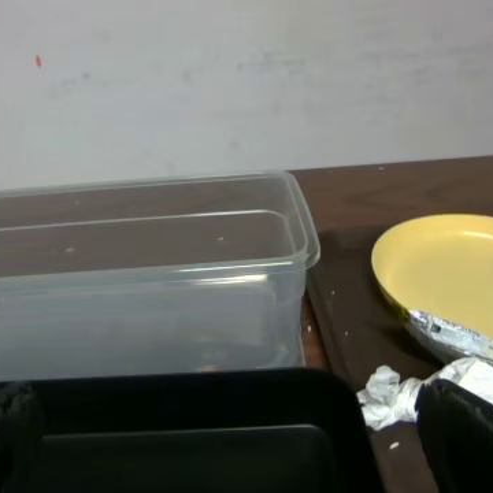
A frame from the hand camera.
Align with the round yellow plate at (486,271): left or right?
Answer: Easy: right.
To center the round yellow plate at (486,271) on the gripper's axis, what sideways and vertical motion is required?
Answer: The gripper should go 224 mm right and 114 mm down.
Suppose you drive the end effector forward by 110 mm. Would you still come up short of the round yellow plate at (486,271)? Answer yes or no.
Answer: yes
